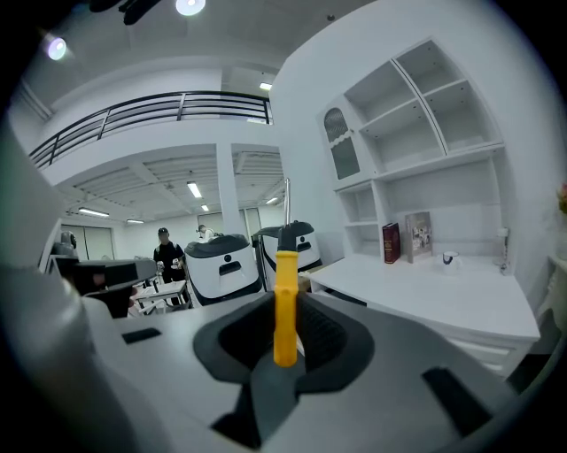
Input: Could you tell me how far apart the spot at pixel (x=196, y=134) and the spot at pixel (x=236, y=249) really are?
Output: The distance is about 189 centimetres.
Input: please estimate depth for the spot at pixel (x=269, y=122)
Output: Depth: 236 centimetres.
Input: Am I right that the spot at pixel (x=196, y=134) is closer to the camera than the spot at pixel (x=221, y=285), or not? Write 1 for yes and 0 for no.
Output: 0
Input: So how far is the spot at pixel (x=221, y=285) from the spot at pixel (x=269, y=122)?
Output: About 297 centimetres apart.
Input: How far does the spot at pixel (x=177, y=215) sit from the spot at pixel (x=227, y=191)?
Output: I get 405 centimetres.
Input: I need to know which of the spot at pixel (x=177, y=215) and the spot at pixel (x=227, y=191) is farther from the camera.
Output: That would be the spot at pixel (x=177, y=215).
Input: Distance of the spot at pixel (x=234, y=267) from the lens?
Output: Looks like 96 centimetres.
